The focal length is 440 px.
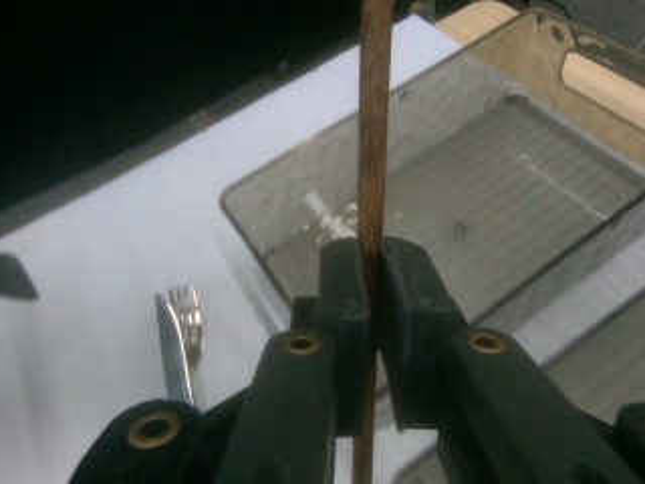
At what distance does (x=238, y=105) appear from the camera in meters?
1.37

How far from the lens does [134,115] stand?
1212mm

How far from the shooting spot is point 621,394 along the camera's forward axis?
235 mm

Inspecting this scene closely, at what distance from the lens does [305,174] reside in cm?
29.8

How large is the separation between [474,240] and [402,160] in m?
0.09

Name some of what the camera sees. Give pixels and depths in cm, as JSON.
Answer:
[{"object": "thin dark brown wooden chopstick", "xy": [373, 132], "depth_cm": 9.1}]

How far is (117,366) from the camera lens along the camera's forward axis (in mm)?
306

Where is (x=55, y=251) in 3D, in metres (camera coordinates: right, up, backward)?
(-0.226, -0.008, -0.373)

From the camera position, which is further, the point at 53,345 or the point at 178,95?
the point at 178,95

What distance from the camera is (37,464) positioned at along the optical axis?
0.28 m

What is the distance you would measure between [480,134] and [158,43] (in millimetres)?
1001

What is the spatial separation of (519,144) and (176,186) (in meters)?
0.29

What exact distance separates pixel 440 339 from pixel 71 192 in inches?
55.31

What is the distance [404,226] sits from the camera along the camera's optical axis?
31.9cm

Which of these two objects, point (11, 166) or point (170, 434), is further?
point (11, 166)

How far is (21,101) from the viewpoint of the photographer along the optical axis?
3.356 feet

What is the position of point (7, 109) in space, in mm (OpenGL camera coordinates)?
(-731, 307, -1022)

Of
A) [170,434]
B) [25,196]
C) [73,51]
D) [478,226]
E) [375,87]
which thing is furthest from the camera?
[25,196]
